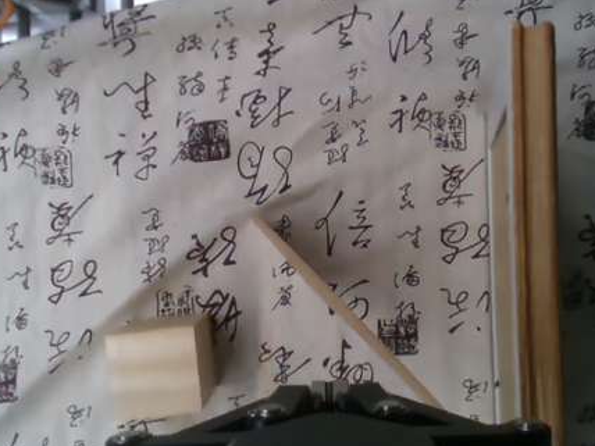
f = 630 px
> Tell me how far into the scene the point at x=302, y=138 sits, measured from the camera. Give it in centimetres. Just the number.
47.9
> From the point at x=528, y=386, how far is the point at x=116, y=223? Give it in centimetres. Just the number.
34.1
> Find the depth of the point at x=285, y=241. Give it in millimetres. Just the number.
482
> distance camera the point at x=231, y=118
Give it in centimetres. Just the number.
47.9
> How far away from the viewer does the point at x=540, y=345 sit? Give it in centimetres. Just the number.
23.4
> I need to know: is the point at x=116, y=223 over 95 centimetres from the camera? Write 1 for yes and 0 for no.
0
